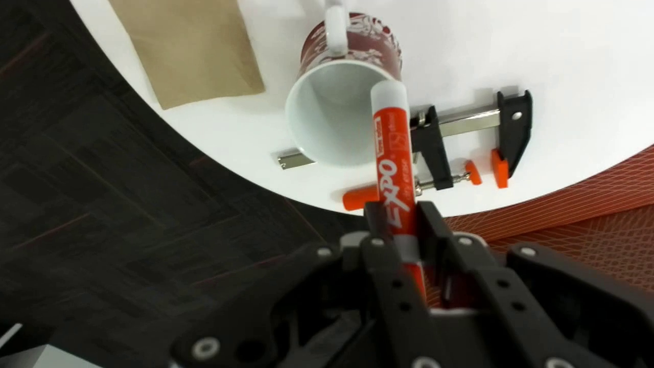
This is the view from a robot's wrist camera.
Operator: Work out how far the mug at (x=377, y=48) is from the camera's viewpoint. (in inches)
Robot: 10.8
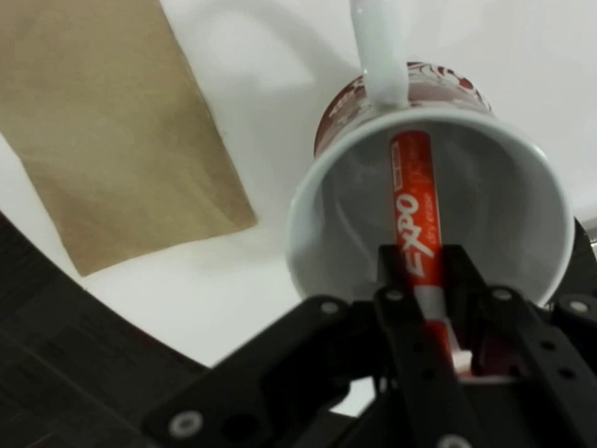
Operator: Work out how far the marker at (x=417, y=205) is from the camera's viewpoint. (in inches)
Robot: 6.6
